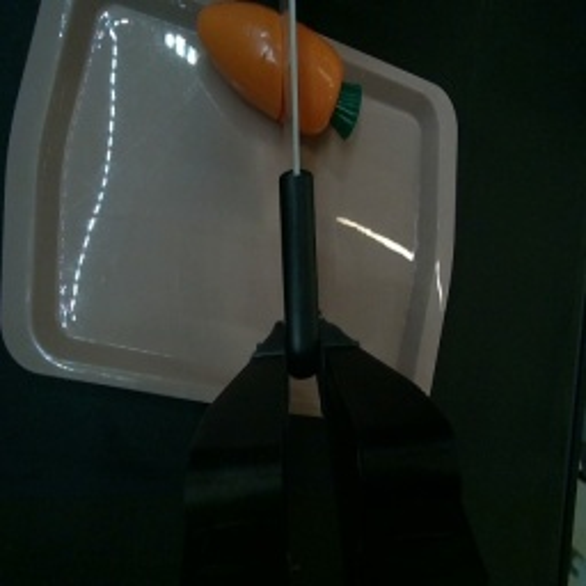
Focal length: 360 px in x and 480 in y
Question: In the actual world, the spot at (72, 502) is how far from the spot at (326, 163)?
A: 0.385 metres
B: 0.178 metres
C: 0.121 metres
D: 0.262 metres
Answer: B

Question: Can you tell how far the spot at (5, 191) is from the camera?
A: 0.152 metres
B: 0.093 metres
C: 0.057 metres
D: 0.247 metres
Answer: A

Question: From the camera, how far is the spot at (259, 179)?
A: 0.113 metres
B: 0.070 metres
C: 0.184 metres
Answer: C

Question: Quick one: depth of the spot at (525, 367)?
A: 0.364 metres
B: 0.226 metres
C: 0.588 metres
Answer: B

